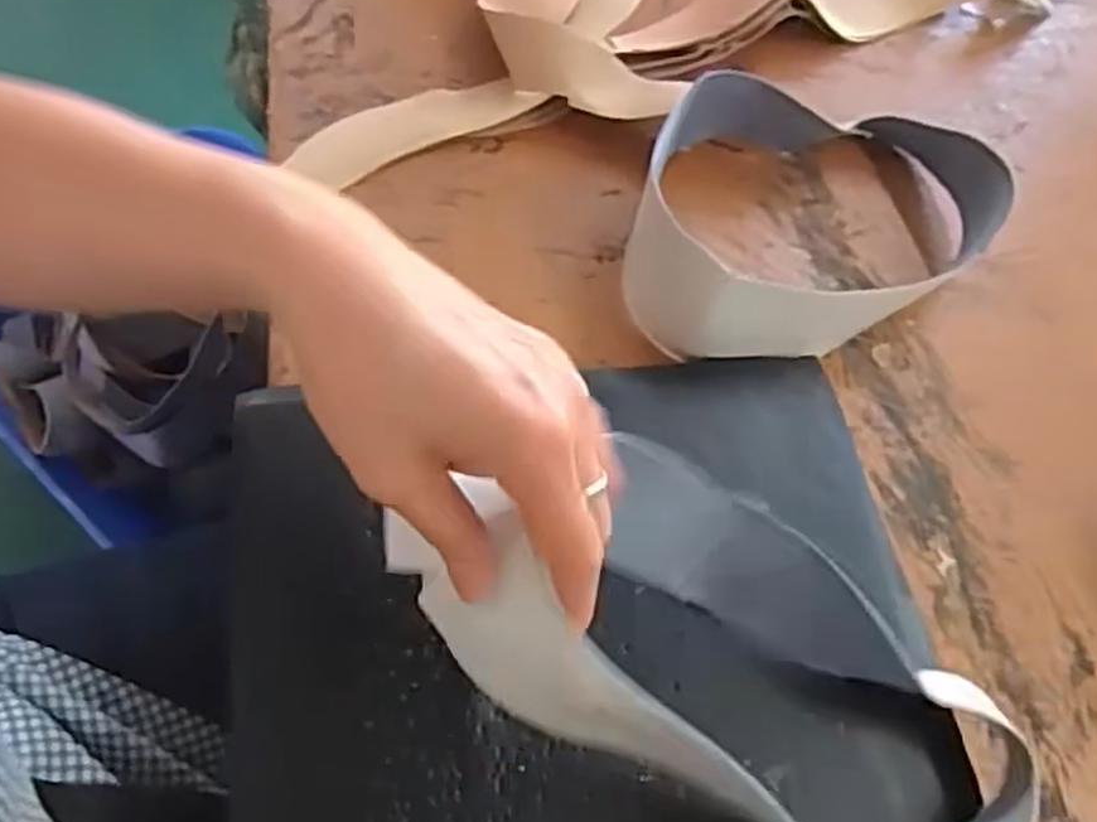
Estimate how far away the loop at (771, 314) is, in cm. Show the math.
Edges: (635, 211), (1011, 211)
Real span ~ 21.6 cm
Span in pixels = 1011 - 635 = 376 px
Focal length ~ 880 px
Depth = focal length * real span / span in pixels = 880 * 21.6 / 376 = 50.6 cm
